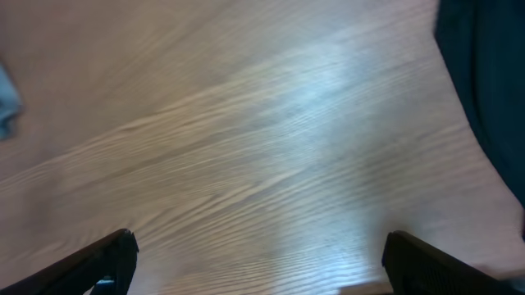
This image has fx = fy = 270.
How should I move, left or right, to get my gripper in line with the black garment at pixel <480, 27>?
right

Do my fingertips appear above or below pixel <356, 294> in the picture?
above

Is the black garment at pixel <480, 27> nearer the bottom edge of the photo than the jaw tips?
no

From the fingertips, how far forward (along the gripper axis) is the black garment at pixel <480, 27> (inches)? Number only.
10.0

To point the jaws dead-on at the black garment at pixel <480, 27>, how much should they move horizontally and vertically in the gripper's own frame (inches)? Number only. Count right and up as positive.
[9.7, 2.8]

